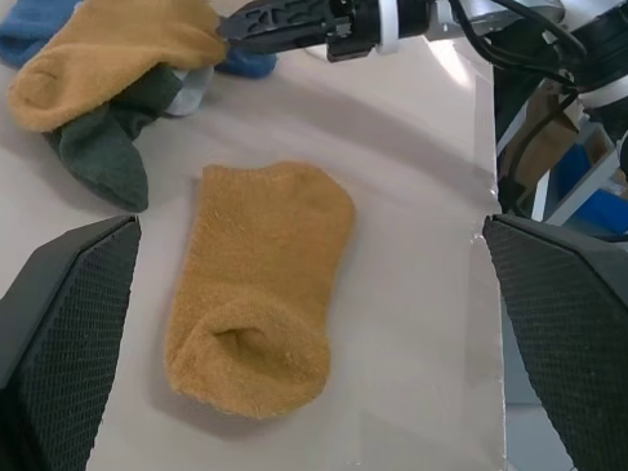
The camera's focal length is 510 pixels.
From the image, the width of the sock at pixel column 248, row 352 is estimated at 75 millimetres.
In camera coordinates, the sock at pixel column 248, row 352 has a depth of 213 millimetres.
